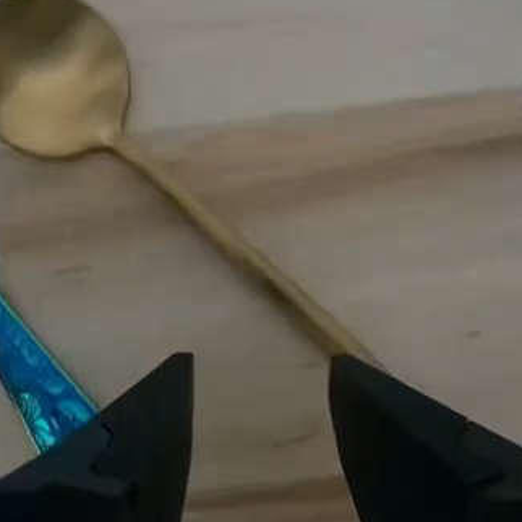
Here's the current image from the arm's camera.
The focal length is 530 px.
If the image were mistakenly rotated 180 degrees, which side of centre would the gold spoon near (46, 72) land on, left or right? Return JSON.
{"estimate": "right"}

Starting from the centre of the picture, which direction leads toward the gold spoon near (46, 72), left or right? Return JSON.
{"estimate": "left"}

